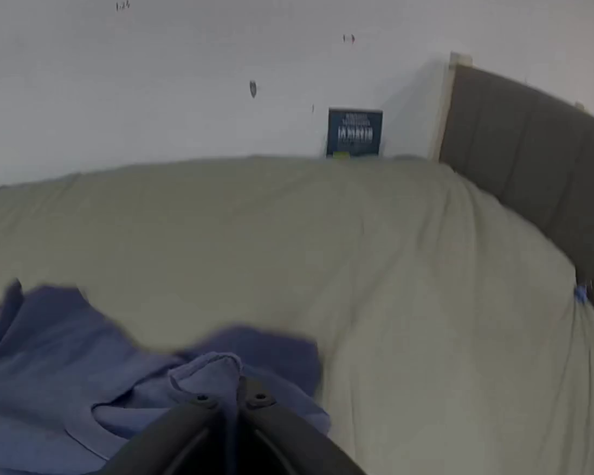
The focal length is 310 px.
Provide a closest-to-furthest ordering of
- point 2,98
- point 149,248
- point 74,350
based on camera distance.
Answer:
point 74,350
point 149,248
point 2,98

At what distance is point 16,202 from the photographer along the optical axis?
1.906 ft

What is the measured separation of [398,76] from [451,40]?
9.34 inches

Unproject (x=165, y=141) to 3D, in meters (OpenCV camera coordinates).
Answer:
(-0.387, -0.295, 0.840)

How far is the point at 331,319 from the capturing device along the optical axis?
1.233ft

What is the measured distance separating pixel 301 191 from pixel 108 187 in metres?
0.468

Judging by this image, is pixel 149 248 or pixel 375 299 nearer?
pixel 375 299

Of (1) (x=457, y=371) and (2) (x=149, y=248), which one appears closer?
(1) (x=457, y=371)

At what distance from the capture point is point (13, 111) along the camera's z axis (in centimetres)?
64.4

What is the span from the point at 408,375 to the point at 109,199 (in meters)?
0.670

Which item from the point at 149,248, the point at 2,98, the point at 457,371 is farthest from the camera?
the point at 2,98

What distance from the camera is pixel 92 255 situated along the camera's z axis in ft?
1.446

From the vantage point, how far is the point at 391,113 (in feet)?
3.011

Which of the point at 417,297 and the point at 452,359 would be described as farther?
the point at 417,297

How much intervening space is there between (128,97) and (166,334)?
73.8 cm

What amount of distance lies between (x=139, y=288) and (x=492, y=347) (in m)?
0.493

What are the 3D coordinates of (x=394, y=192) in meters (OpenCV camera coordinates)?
(0.220, -0.100, 0.671)

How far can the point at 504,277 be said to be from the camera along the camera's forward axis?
17.42 inches

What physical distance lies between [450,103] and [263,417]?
0.987 metres

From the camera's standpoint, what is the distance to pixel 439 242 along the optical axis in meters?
0.515

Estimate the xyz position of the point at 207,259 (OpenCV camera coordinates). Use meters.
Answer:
(-0.137, 0.033, 0.456)

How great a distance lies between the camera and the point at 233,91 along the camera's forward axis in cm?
80.6

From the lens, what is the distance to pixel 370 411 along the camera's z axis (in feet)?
0.918
